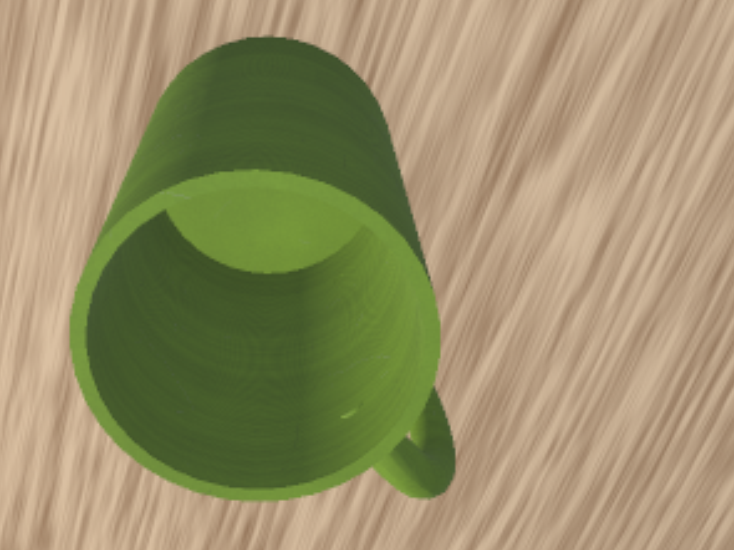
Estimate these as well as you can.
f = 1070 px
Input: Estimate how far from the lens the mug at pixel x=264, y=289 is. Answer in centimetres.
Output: 29.1 cm
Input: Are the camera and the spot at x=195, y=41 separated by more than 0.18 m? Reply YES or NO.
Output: YES
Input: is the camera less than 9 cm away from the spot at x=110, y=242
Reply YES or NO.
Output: NO
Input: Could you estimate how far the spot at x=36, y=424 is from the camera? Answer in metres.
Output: 0.321 m
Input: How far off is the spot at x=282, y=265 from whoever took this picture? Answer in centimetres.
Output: 30.1 cm
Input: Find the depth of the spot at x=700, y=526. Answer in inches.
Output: 13.8 in
